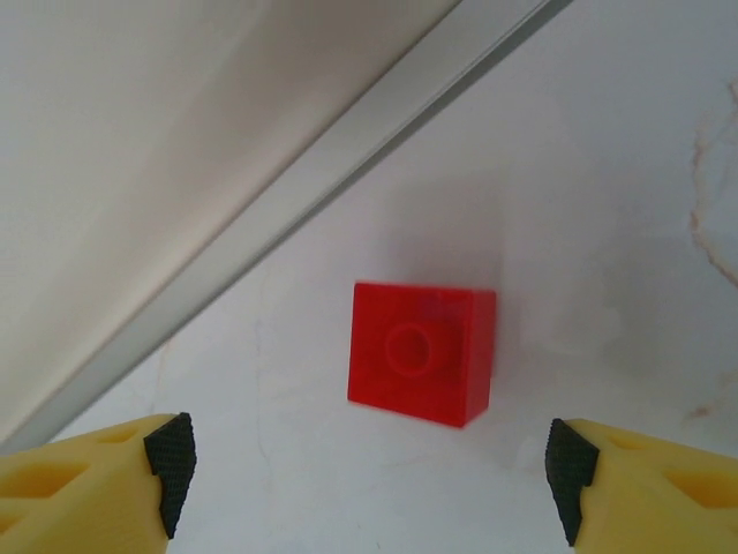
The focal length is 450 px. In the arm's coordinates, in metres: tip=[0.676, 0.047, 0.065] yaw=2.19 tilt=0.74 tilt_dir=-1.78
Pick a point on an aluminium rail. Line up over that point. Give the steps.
Aluminium rail: pixel (324, 196)
Where the gripper would land: (410, 421)
Offset right in the image ≈ -0.046 m
Offset up in the image ≈ 0.065 m
Image right, in the arm's axes = (cos(yaw), sin(yaw)) = (cos(2.19), sin(2.19)) = (-0.580, 0.814)
Image up, in the arm's axes = (-sin(yaw), cos(yaw)) = (-0.814, -0.580)
Move = offset right × image right + offset up × image up = -0.046 × (-0.580, 0.814) + 0.065 × (-0.814, -0.580) = (-0.026, -0.075) m
New position = tip + move = (0.676, 0.047) + (-0.026, -0.075) = (0.650, -0.028) m
Distance to move = √((-0.026)² + (-0.075)²) = 0.079 m
Lined up before the move (within 0.02 m)? 0.079 ≥ 0.02, so no
